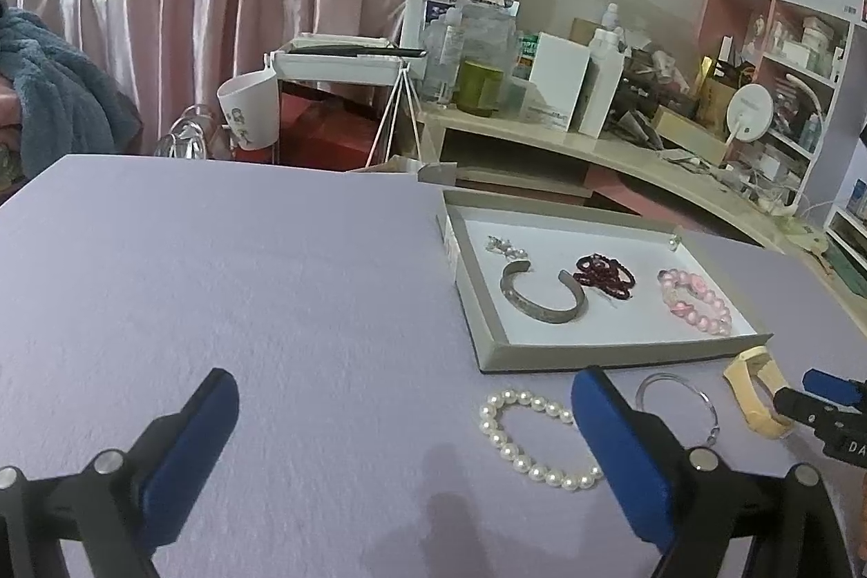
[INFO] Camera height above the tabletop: 0.191 meters
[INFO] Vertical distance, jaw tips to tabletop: 0.089 meters
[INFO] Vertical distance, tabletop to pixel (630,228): 0.019 meters
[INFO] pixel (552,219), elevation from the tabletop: 0.016 meters
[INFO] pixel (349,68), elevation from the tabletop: 0.069 meters
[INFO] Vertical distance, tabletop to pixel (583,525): 0.000 meters
